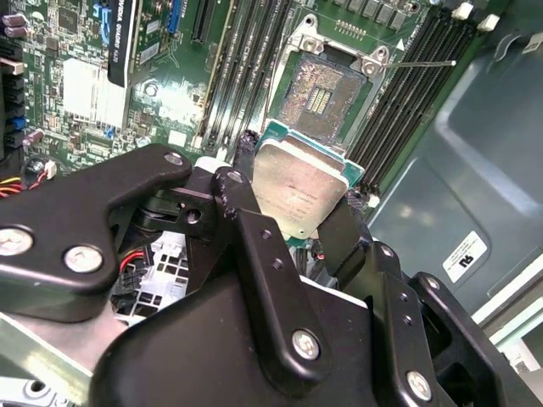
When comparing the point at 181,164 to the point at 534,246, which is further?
the point at 534,246

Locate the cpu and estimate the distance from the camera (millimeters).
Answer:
(299, 190), 143 millimeters

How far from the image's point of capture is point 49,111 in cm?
26.0

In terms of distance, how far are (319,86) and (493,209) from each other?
0.460 feet

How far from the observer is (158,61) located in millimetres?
240

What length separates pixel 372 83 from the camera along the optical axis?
24.8 centimetres

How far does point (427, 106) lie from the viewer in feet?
0.835

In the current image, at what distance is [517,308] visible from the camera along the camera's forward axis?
160 mm

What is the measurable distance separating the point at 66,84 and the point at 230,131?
0.122 meters

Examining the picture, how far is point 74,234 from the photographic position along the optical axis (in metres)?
0.066

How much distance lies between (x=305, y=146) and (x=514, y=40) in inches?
6.89

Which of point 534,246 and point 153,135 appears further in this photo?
point 153,135

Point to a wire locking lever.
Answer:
[426,64]

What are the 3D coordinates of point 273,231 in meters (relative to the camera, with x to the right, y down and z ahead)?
(0.001, 0.008, 0.090)

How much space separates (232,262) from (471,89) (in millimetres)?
237

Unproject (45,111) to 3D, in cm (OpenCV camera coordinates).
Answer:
(-17.6, -7.1, 25.9)

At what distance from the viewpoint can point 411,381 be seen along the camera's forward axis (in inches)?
2.69

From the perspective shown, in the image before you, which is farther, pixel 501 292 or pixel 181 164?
pixel 501 292

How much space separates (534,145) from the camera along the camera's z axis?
17.8 centimetres
